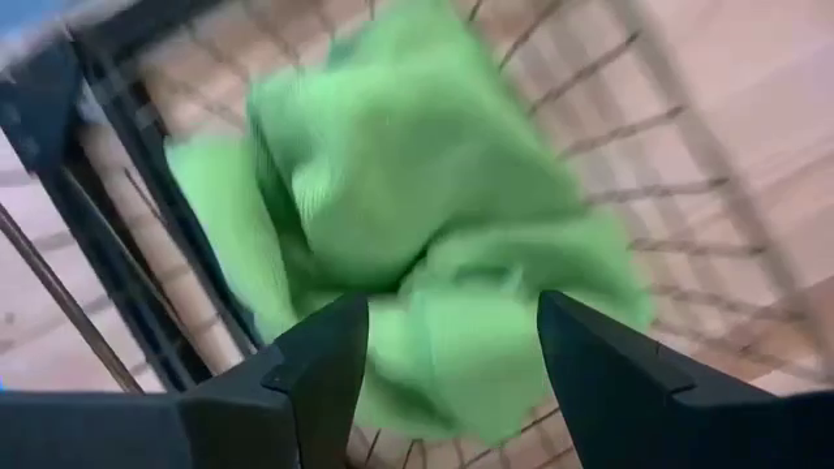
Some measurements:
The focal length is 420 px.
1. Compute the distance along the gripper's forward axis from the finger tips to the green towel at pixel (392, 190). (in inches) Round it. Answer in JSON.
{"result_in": 3}
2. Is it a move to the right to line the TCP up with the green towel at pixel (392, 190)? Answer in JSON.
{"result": false}
